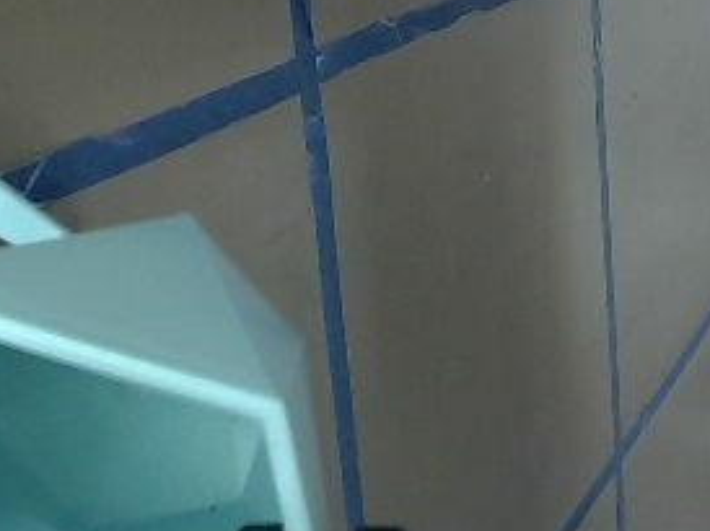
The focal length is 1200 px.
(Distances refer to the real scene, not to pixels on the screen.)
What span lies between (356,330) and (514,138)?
13.3 cm

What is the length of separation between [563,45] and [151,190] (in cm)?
27.4

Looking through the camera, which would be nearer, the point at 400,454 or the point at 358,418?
the point at 358,418

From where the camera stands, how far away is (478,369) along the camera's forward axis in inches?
17.54

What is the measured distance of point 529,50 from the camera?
1.538ft

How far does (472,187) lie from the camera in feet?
1.415

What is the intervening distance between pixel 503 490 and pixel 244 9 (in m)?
0.248

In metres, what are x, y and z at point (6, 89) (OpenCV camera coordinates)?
(-0.068, -0.034, 0.229)

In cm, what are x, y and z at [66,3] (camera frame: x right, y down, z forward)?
(-6.0, -5.4, 24.1)

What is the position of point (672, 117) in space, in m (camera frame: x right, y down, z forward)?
(0.166, -0.078, 0.648)

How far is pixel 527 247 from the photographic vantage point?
481 mm

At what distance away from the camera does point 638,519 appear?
64.0cm

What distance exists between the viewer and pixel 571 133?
0.517 m

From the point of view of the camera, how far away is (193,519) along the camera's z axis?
20.2 cm

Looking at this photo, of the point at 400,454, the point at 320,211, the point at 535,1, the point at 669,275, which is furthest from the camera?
the point at 669,275

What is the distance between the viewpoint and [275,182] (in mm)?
318

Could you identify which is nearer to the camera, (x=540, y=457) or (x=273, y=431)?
(x=273, y=431)

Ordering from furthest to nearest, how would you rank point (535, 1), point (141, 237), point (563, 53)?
point (563, 53) > point (535, 1) > point (141, 237)

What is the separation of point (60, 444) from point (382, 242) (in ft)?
0.607

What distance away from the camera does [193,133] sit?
11.16 inches

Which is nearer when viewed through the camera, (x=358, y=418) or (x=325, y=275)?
(x=325, y=275)

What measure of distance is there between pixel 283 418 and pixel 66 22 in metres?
0.146

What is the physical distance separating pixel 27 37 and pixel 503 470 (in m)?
0.298
